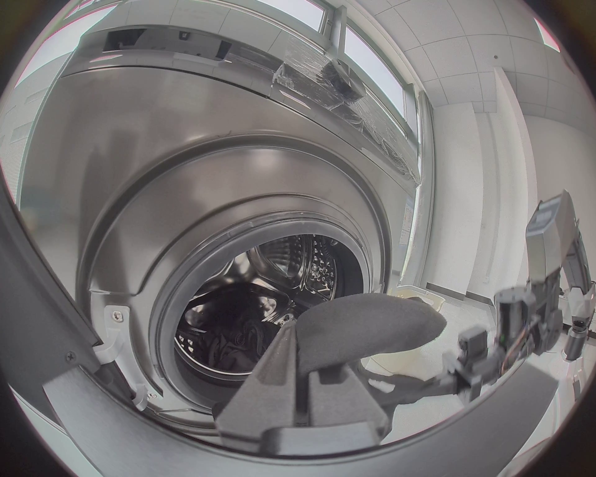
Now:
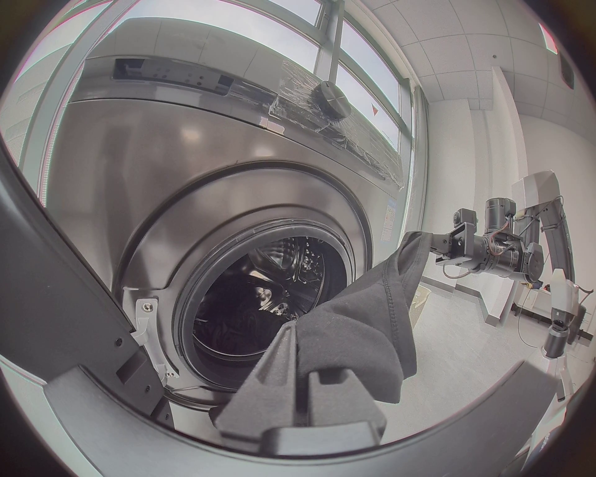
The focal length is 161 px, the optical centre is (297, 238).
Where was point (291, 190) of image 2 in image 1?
[299, 177]
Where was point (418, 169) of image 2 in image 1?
[426, 174]
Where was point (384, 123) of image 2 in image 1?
hidden
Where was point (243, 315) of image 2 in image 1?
[243, 327]
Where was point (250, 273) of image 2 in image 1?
[253, 281]
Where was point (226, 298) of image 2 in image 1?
[226, 308]
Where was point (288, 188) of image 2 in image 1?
[297, 172]
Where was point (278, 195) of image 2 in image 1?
[284, 180]
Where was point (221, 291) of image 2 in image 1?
[220, 300]
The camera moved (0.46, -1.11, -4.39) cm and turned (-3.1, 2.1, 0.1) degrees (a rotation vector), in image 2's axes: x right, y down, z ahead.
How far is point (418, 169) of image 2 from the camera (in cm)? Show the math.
Same point in image 1: (426, 174)
Lens distortion: too large to triangulate
Depth ≈ 164.9 cm
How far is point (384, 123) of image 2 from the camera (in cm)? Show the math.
Same point in image 1: hidden, so can't triangulate
Depth ≈ 137.6 cm
